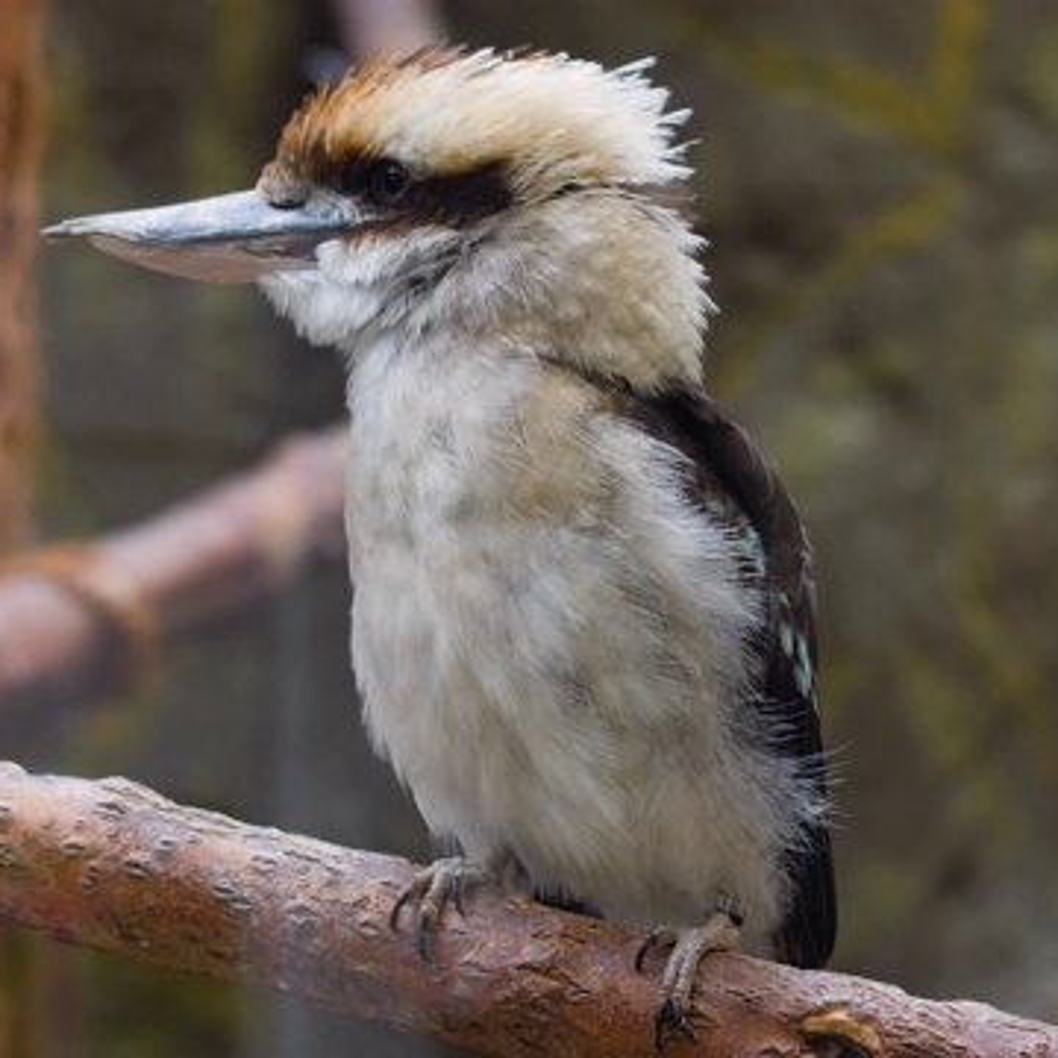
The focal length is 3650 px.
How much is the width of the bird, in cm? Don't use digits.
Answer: Ten centimetres
